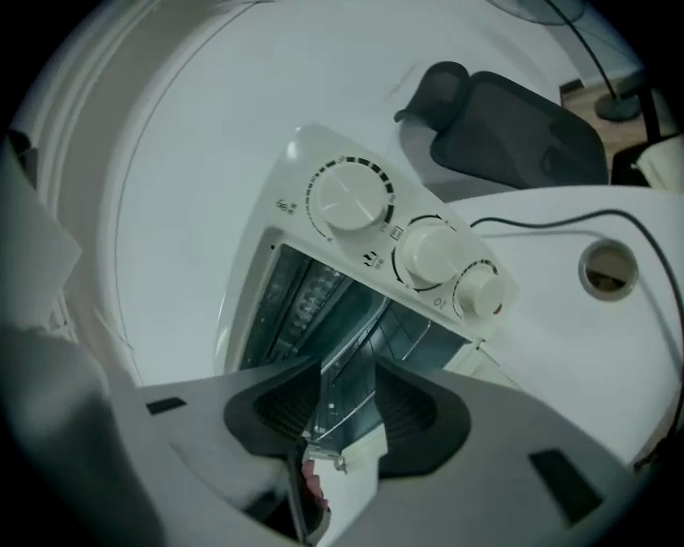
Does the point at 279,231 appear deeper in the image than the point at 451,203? no
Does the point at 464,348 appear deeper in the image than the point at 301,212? yes
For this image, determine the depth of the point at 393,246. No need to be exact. 101 millimeters
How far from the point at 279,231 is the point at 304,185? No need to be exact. 32 millimeters
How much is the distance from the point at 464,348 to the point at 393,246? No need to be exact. 153 millimeters
